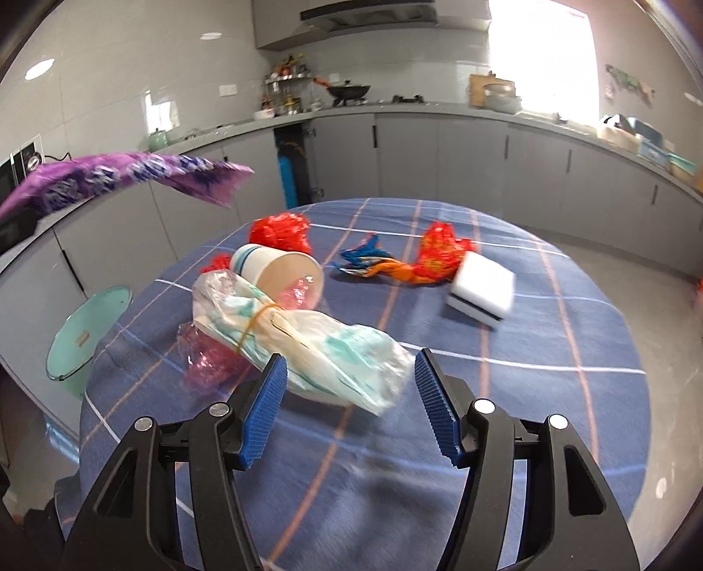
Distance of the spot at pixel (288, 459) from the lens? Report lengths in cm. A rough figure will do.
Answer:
14
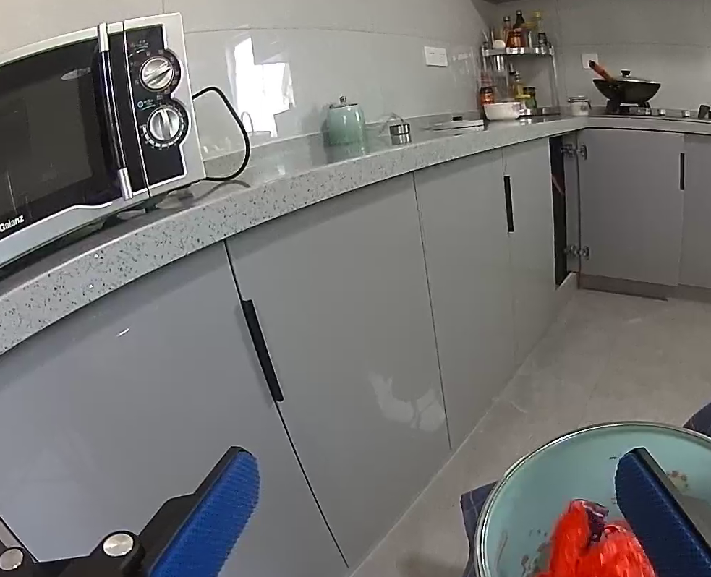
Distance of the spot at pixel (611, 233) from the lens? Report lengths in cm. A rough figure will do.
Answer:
167
